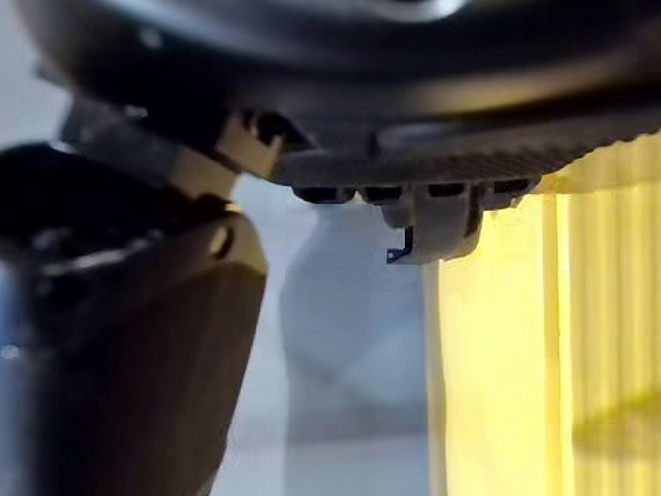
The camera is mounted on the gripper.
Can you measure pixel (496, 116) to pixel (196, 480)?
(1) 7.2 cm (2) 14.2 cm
1
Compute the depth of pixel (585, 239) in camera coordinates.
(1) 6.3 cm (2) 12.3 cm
2
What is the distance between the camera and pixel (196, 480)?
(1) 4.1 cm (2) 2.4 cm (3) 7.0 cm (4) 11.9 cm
3
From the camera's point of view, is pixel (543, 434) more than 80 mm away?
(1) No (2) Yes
2
